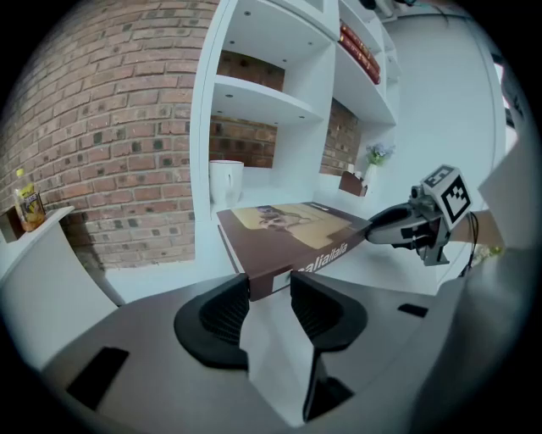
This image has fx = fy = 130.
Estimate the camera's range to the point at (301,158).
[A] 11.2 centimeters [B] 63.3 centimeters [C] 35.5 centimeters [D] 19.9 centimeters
C

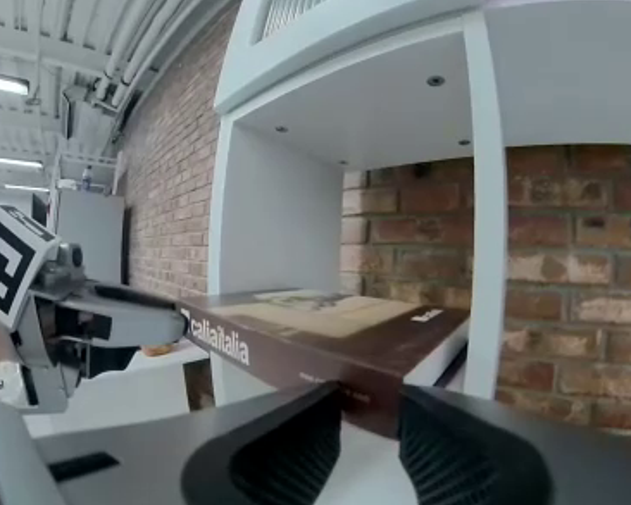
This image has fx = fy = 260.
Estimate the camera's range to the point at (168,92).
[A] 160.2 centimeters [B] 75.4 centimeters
A

